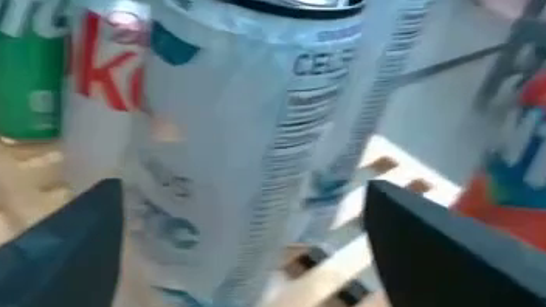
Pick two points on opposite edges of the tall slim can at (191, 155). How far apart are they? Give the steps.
Real span ≈ 5.7 cm
Opposite edges: (128, 144), (310, 176)
Apparent span = √((310 - 128)² + (176 - 144)²) = 185 px
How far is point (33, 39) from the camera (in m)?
0.25
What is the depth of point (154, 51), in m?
0.14
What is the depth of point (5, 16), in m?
0.25
